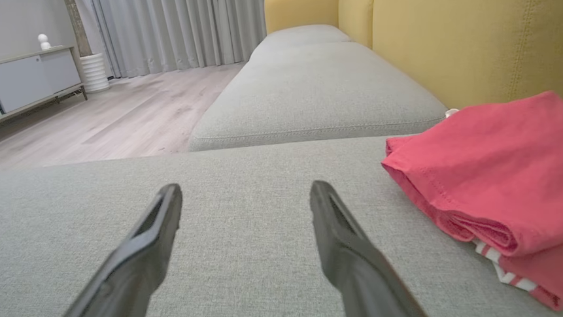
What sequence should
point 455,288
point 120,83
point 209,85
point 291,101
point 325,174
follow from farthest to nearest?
point 120,83 > point 209,85 > point 291,101 > point 325,174 > point 455,288

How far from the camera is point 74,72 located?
8.700 ft

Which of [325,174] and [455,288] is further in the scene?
[325,174]

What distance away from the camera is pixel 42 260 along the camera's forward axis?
10.32 inches

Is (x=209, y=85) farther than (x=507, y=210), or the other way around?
(x=209, y=85)

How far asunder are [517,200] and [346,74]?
68.0 centimetres

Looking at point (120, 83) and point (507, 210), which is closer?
point (507, 210)

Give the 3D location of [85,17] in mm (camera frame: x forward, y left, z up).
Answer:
(3346, 2174, 1572)

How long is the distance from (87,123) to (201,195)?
217.8 centimetres

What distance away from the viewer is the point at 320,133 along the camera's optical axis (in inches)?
24.50

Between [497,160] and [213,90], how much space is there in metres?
2.386

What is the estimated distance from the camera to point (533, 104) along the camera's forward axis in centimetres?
29.8

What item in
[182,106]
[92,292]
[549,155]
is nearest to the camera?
[92,292]

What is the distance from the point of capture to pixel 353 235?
0.284ft

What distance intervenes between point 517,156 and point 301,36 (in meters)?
1.803

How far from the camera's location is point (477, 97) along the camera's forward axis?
622 mm

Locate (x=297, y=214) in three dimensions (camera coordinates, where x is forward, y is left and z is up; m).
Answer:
(0.294, -0.014, -0.050)

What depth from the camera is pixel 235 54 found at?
142.66 inches

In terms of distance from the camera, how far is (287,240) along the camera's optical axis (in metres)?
0.264

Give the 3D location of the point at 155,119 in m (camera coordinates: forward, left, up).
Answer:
(1.954, 0.791, 0.245)

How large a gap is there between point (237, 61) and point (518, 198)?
12.002 feet

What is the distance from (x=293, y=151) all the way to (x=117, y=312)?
38.6 cm

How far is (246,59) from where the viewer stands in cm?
363.1
